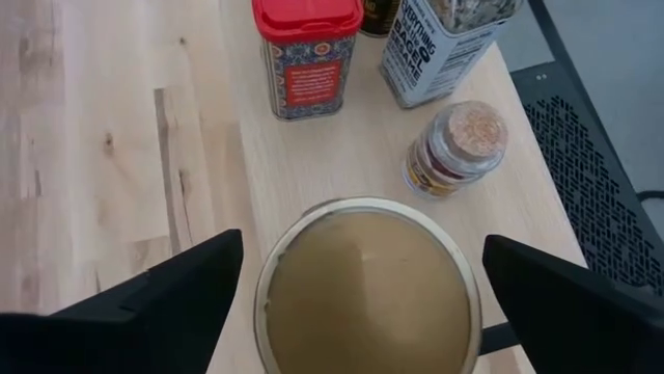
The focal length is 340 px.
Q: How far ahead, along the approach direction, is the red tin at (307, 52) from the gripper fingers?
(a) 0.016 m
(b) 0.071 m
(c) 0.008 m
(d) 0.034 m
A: (b) 0.071 m
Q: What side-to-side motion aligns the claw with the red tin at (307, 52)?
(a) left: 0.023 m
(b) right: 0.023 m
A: (a) left: 0.023 m
